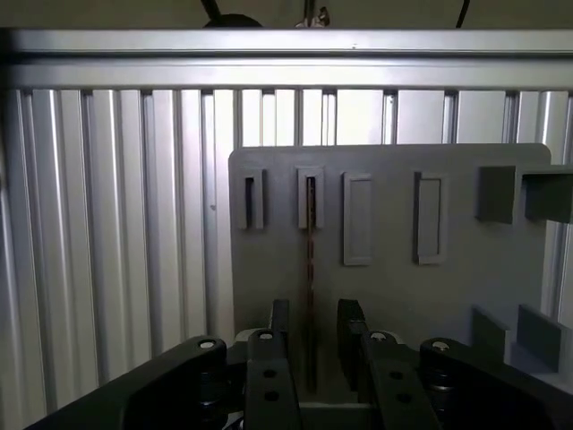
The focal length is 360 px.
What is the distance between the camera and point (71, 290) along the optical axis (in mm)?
245

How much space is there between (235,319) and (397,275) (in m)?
0.113

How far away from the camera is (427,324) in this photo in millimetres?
238

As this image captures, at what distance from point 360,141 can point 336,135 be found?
16mm

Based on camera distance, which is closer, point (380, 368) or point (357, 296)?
point (380, 368)

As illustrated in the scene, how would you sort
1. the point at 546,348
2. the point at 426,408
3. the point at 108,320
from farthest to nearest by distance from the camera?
the point at 108,320
the point at 546,348
the point at 426,408

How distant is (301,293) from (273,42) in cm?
16.3

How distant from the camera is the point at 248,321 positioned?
0.239m

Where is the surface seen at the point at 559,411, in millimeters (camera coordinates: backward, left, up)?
(-76, -59, -42)

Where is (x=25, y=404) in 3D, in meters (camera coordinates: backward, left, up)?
(-0.256, 0.191, -0.135)

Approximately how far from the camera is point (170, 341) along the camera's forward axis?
24.9cm

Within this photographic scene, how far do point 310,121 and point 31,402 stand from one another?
0.283 metres

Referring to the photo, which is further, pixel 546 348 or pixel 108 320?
pixel 108 320

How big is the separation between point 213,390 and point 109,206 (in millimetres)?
176

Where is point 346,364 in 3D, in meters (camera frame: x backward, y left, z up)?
(-0.125, -0.021, -0.052)

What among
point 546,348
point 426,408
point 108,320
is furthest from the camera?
point 108,320

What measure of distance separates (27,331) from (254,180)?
199 millimetres

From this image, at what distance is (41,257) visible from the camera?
0.798ft

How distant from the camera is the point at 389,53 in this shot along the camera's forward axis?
0.224 m

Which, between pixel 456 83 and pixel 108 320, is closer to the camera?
pixel 456 83

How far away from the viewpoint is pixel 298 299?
23.5cm

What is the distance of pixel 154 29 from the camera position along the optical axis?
22.4 cm

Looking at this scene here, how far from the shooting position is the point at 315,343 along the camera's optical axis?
239mm
